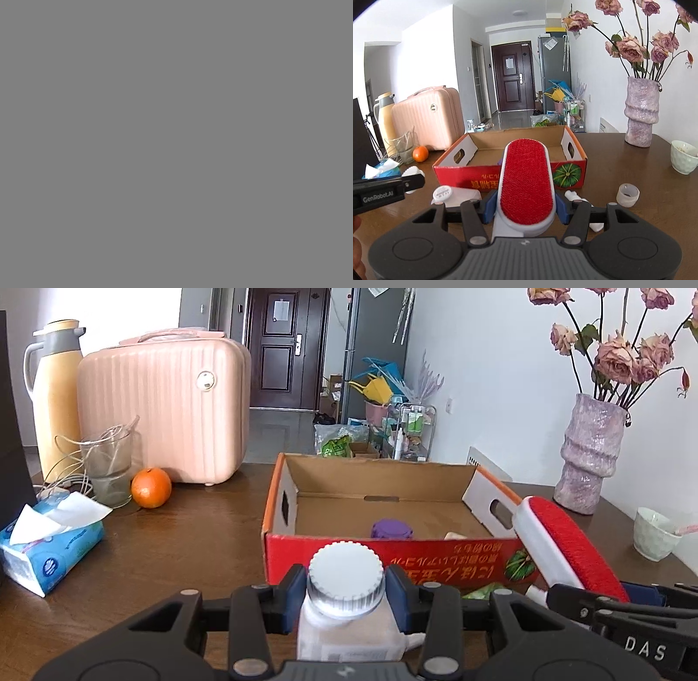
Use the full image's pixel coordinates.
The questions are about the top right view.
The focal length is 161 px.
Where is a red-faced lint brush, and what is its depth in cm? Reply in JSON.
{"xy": [525, 179], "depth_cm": 14.2}
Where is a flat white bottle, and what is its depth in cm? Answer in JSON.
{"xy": [454, 195], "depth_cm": 26.9}
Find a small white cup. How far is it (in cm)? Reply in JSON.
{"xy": [628, 195], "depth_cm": 26.9}
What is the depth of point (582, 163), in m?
0.29
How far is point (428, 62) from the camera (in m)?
2.19
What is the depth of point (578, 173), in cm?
30.3
